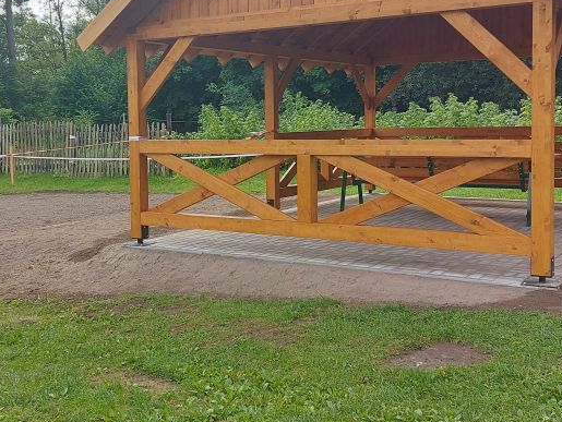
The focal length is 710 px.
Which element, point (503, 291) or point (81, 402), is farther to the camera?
point (503, 291)

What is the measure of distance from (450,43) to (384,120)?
333 inches

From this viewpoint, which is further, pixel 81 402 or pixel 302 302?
pixel 302 302

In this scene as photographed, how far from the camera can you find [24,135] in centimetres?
1965

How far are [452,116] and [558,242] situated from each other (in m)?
10.7

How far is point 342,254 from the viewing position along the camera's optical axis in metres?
8.03

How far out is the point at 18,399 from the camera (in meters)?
4.08

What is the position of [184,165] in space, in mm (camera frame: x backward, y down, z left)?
(-8561, -560, 1172)

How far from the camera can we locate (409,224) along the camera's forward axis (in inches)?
384

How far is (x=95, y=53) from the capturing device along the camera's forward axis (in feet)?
101

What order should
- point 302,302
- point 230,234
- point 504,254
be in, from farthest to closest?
point 230,234, point 504,254, point 302,302

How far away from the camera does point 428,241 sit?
23.3 feet

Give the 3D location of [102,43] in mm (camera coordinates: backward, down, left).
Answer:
(-8653, -2113, 2249)

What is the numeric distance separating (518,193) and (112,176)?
32.4 feet

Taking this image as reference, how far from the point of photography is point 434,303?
6113mm

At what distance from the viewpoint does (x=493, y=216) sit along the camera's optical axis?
1083 cm

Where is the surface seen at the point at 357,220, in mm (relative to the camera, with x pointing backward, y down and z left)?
(-7562, 92, -776)

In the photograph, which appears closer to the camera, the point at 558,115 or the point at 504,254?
the point at 504,254

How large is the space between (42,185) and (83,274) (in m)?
11.1

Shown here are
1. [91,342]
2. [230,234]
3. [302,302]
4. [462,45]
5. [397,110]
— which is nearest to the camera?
[91,342]

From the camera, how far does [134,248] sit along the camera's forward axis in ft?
27.2

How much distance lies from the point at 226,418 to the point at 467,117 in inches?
627

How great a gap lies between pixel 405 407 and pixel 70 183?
15022 mm
